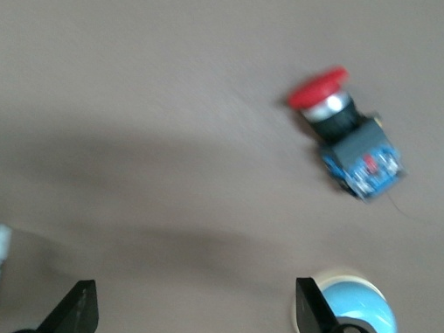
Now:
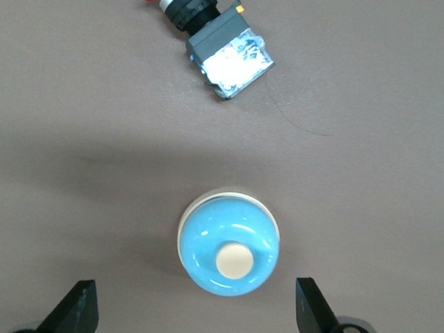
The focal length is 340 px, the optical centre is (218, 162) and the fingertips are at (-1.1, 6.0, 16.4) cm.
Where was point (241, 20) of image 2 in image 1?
[382, 135]
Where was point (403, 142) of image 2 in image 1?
out of view
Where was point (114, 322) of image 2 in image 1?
out of view
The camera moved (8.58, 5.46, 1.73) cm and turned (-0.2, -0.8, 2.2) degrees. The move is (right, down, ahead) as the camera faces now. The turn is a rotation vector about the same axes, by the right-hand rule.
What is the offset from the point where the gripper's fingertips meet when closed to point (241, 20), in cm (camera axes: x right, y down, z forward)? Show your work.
Match in image 1: (382, 135)
Lens distortion: small
Corrected for the turn = (382, 135) rotated by (0.2, 0.8, -2.2) degrees = (387, 127)
Shift in x = 387 - 241 = 146 px
Pixels from centre = 387 - 218 = 169 px
Depth = (focal length * move right - pixels from centre * move ahead) / shift = (340 * 8.58 - 169 * 1.73) / 146 = (2917.2 - 292.37) / 146 = 2624.83 / 146 = 18.0 cm
Right of the camera = (x - centre x) * depth / focal length = (241 - 218) * 18.0 / 340 = 1.2 cm
Down from the camera = (y - centre y) * depth / focal length = (20 - 162) * 18.0 / 340 = -7.5 cm
Offset = (right, down, depth) - fingertips = (1.2, -7.5, 18.0) - (-1.1, 6.0, 16.4) = (2.3, -13.5, 1.6) cm
Would closing now pinch that exact spot? no
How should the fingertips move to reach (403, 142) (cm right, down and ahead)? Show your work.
Match in image 1: out of view, so can't triangulate
Depth ~ 22.3 cm
Right of the camera = (x - centre x) * depth / focal length = (403 - 218) * 22.3 / 340 = 12.1 cm
Down from the camera = (y - centre y) * depth / focal length = (142 - 162) * 22.3 / 340 = -1.3 cm
Offset = (right, down, depth) - fingertips = (12.1, -1.3, 22.3) - (-1.1, 6.0, 16.4) = (13.2, -7.3, 5.9) cm
Would closing now pinch that exact spot? no
